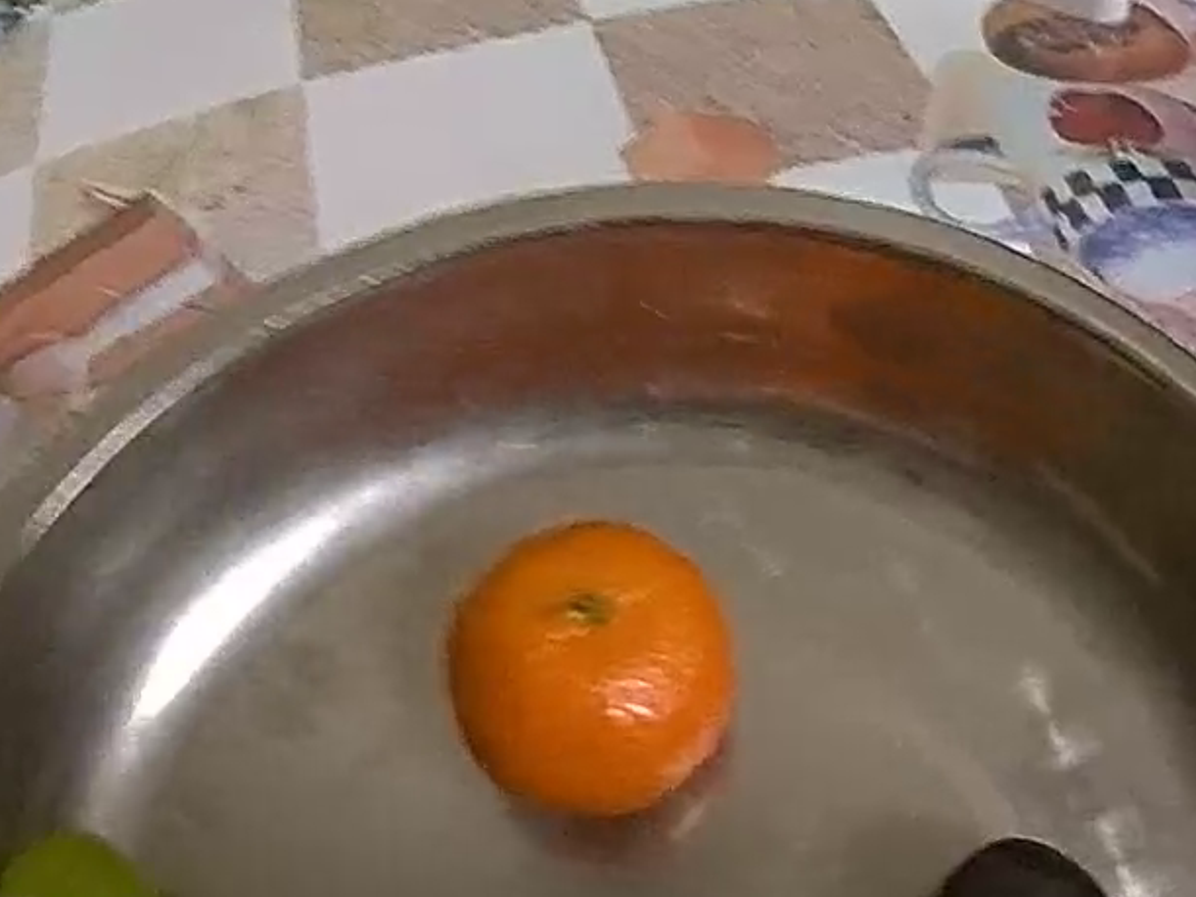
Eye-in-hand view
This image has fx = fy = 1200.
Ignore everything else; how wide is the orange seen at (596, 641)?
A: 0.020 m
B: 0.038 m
B
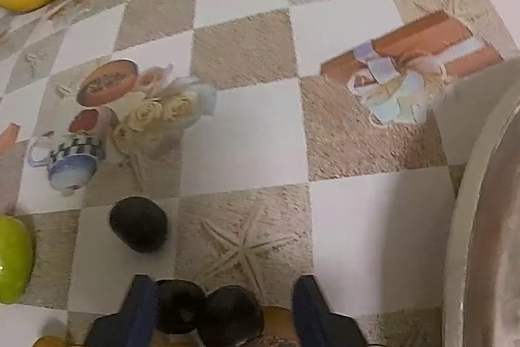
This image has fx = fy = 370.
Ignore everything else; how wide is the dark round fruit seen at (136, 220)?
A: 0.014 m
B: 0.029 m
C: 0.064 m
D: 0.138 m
B
